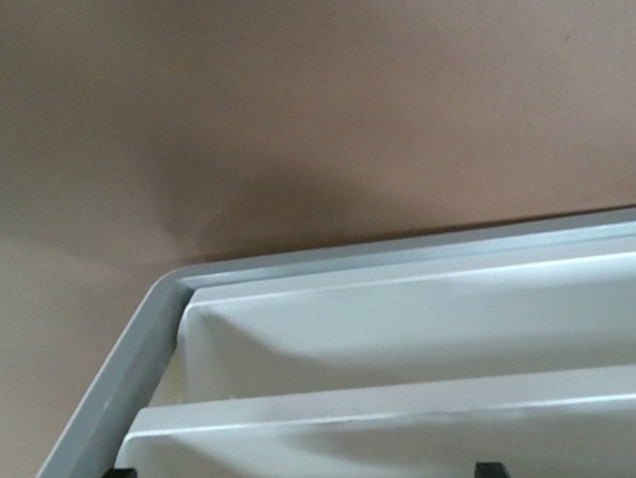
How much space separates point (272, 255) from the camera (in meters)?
0.26

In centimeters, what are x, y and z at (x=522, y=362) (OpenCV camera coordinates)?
(8.9, 5.4, 24.1)

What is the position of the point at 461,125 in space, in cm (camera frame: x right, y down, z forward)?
(5.5, -4.3, 21.5)

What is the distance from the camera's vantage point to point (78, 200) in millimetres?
262

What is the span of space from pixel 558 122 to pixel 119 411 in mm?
192

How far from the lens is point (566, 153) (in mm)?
215

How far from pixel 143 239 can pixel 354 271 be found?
102 millimetres

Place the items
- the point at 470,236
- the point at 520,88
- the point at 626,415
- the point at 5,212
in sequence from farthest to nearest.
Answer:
the point at 5,212, the point at 470,236, the point at 520,88, the point at 626,415

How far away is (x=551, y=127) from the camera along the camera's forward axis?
0.688ft

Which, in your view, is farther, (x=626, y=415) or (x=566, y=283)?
(x=566, y=283)

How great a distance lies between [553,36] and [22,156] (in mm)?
219

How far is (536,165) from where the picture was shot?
0.22 meters

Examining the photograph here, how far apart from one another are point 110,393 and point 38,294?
0.12 m

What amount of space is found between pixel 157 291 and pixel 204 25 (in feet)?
0.37

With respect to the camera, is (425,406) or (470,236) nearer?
(425,406)

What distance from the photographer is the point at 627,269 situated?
208 millimetres

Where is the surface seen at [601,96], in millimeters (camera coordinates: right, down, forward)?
(102, -51, 201)

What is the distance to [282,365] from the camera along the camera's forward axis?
260mm

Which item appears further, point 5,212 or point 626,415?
point 5,212

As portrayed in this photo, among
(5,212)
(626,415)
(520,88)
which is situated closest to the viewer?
(626,415)

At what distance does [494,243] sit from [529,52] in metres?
0.07

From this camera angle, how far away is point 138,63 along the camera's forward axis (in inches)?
8.72

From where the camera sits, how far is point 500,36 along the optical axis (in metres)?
0.20
